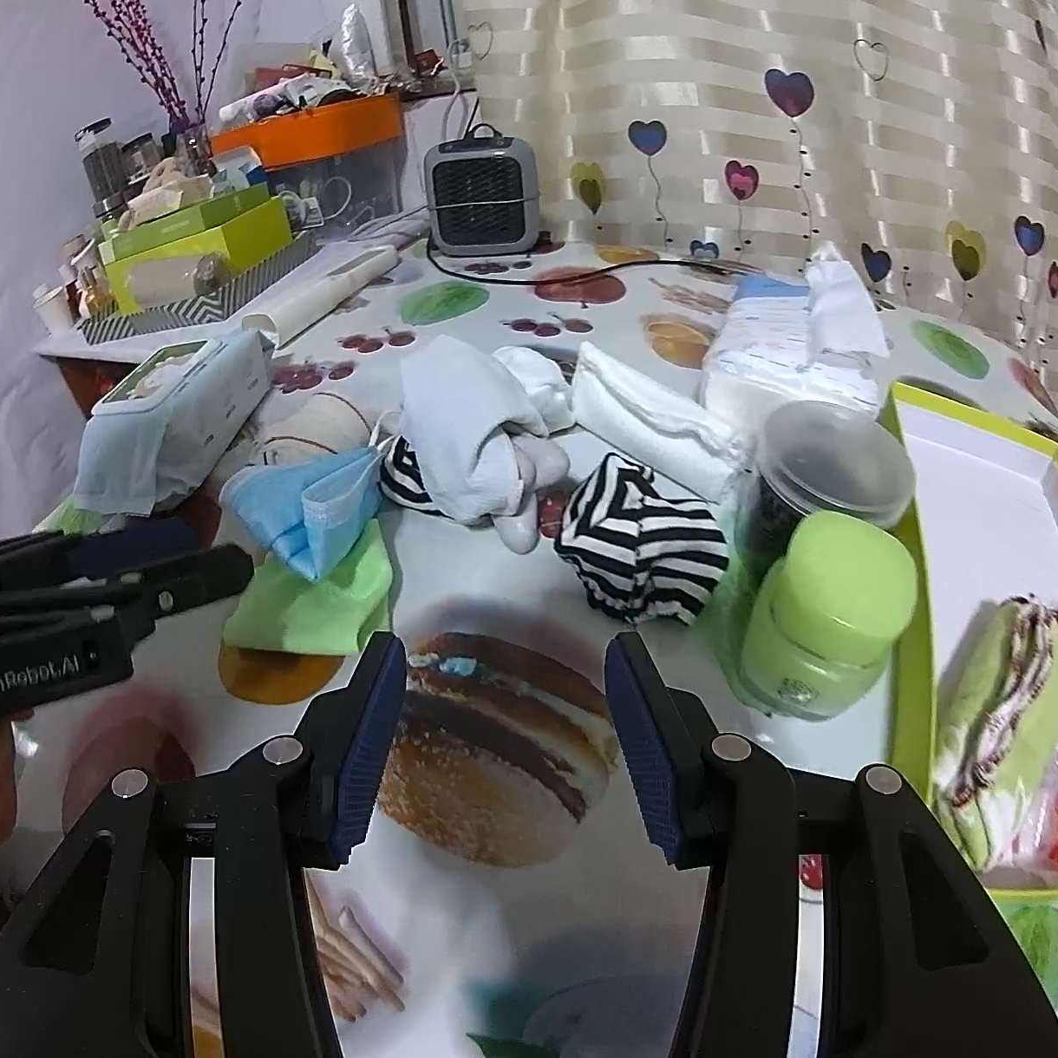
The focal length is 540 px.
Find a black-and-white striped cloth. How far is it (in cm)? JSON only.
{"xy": [645, 554], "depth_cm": 19.3}
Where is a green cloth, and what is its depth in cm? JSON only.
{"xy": [284, 613], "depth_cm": 21.1}
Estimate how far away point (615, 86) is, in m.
0.472
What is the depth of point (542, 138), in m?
0.548
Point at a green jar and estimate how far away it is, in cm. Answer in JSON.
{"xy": [833, 605], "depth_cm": 13.2}
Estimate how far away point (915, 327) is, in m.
0.374
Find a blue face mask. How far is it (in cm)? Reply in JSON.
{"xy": [309, 512], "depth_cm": 19.2}
